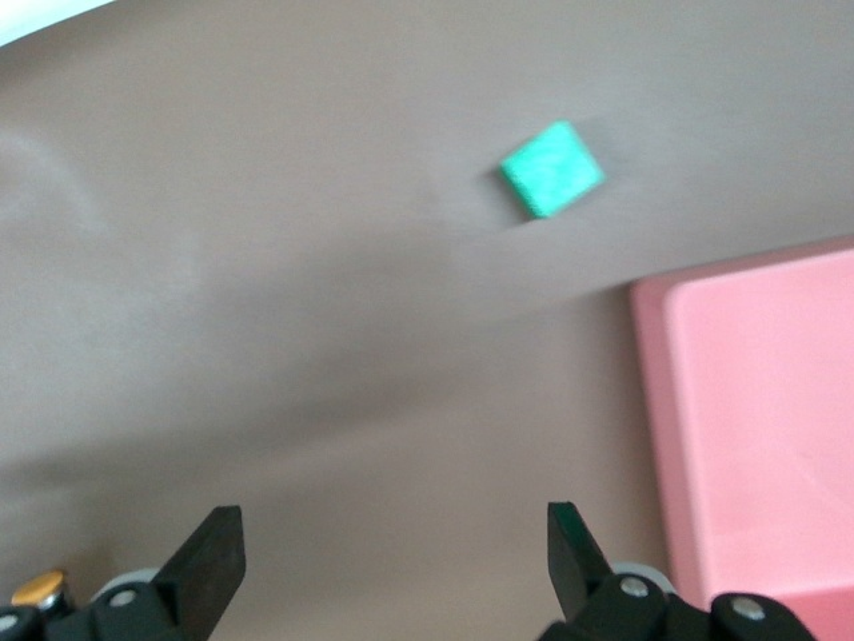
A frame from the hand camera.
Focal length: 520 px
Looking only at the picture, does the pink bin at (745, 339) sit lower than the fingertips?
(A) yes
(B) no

B

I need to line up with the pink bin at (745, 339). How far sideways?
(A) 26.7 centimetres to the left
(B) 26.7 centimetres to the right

B

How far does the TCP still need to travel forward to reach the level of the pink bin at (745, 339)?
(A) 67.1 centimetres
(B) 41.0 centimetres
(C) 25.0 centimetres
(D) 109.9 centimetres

C

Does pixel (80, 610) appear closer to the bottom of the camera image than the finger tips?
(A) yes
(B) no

A

